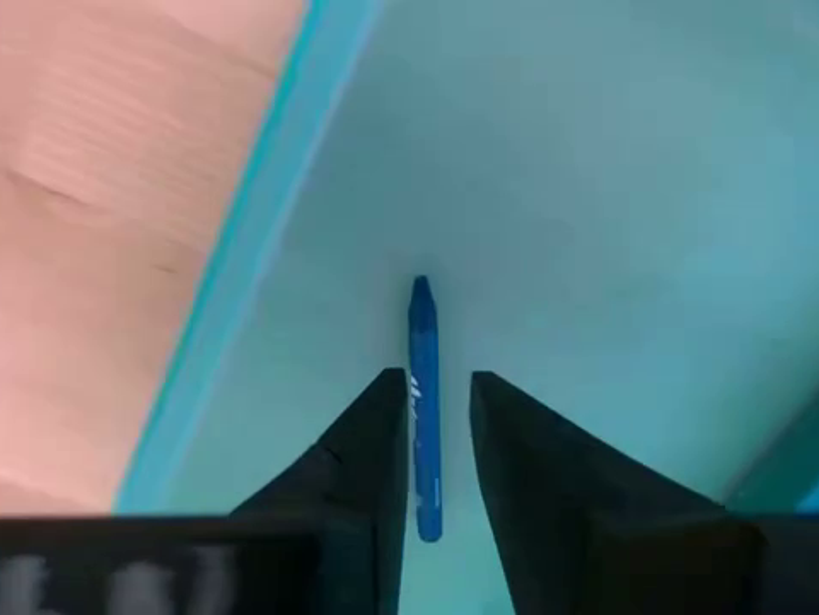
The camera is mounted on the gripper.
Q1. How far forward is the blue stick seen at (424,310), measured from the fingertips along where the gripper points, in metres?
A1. 0.047 metres from the fingertips.

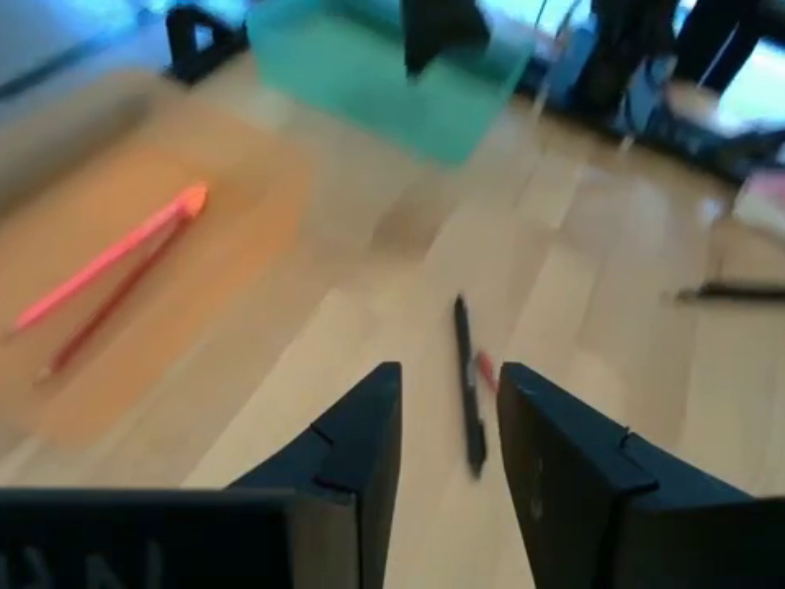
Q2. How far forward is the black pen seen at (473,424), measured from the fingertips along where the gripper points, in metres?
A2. 0.215 metres from the fingertips.

